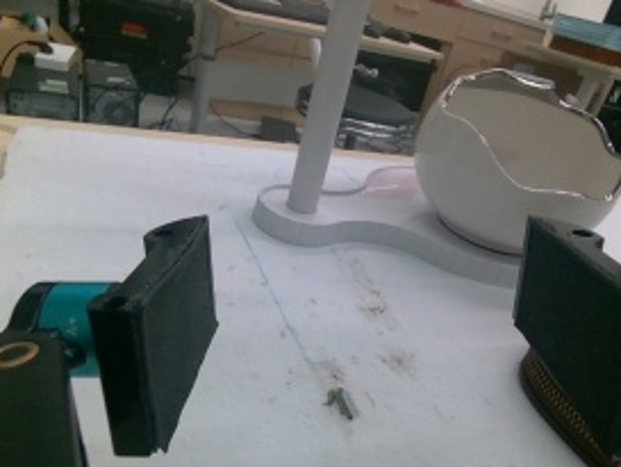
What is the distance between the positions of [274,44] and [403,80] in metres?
1.201

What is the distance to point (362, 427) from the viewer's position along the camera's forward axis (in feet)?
0.630

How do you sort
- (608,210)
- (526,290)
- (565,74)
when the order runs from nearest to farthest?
1. (526,290)
2. (608,210)
3. (565,74)

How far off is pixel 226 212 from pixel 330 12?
0.446ft

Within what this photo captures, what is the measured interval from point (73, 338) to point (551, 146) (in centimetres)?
37.3

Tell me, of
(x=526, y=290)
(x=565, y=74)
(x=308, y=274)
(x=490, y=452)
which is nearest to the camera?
(x=526, y=290)

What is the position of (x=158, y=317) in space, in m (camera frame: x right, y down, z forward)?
(-0.023, 0.013, 0.077)

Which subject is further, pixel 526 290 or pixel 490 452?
pixel 490 452

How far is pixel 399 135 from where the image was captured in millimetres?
1232

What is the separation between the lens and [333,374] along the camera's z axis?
0.702 feet

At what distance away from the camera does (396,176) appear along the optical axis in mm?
430

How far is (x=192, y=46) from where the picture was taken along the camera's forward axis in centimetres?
261.6

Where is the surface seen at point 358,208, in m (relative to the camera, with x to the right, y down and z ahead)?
(0.034, -0.017, 0.345)

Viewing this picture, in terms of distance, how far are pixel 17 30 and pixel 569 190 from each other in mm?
2287

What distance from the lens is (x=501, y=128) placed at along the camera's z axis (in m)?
0.370

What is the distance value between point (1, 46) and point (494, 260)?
2294 millimetres

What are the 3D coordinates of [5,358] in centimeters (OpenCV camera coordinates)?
(-3.9, 1.6, 6.4)

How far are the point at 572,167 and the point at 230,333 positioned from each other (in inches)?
11.00

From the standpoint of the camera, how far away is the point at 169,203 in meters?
0.317

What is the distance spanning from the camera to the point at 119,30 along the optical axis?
2.530 meters

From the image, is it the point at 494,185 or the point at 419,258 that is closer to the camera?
the point at 494,185

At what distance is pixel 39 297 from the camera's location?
3.15 inches
